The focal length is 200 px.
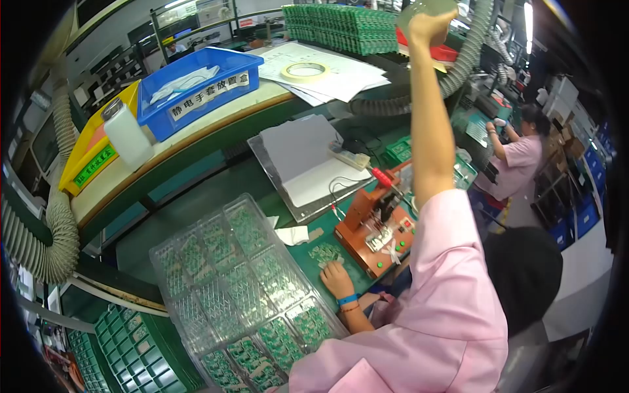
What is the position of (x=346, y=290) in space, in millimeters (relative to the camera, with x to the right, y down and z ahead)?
(101, 246, 530)

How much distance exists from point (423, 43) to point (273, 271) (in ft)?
1.96

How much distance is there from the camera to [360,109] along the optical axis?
0.83 metres

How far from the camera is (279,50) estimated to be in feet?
1.47

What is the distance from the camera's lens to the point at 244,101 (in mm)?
320

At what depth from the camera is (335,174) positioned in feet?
2.62

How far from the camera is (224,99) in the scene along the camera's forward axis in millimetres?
308

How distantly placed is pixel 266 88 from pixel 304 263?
0.52m

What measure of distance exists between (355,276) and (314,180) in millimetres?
392

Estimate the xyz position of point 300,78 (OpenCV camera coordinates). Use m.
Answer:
(-0.020, -0.251, 0.353)

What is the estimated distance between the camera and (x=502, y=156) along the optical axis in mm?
871

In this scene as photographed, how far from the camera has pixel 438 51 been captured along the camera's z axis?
568 millimetres

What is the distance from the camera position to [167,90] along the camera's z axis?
1.251 feet

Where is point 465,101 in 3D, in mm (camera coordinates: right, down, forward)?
(1390, -913, 1233)

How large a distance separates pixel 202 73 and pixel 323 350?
65.4 centimetres

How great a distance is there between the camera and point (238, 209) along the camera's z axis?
0.62 meters

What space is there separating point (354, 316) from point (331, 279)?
12.9cm
